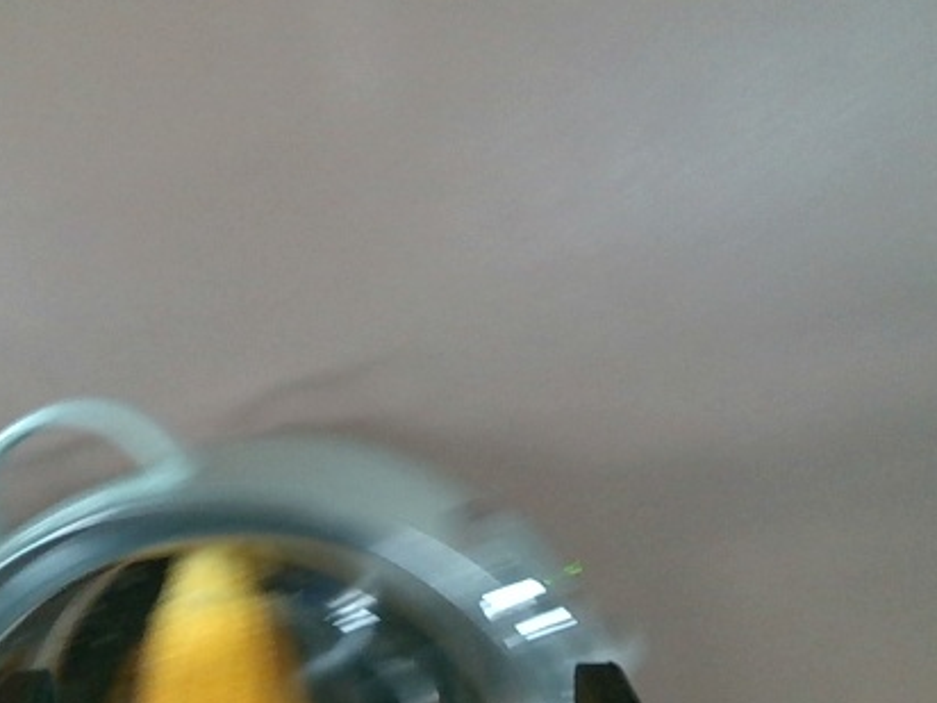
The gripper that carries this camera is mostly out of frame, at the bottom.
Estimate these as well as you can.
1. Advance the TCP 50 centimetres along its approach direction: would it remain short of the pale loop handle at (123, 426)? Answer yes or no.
No.
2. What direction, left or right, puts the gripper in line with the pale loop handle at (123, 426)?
Left.
